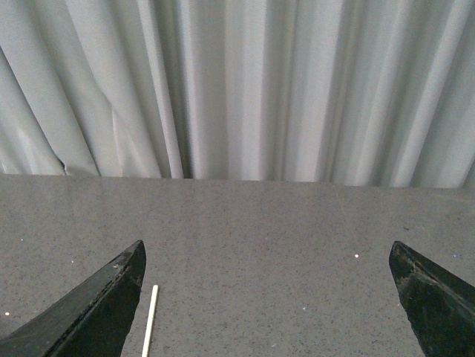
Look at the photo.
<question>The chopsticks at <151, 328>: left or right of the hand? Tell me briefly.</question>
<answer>Left for the chopsticks at <151, 328>.</answer>
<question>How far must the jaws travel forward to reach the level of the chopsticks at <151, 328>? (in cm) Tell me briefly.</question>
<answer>Approximately 15.5 cm.</answer>
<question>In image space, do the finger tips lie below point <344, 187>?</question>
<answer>Yes.</answer>
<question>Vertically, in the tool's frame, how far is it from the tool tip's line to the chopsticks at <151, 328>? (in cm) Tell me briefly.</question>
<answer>Just 28.0 cm down.</answer>
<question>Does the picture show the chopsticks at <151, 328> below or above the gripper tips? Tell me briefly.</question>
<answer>The chopsticks at <151, 328> appears below the gripper tips in the picture.</answer>
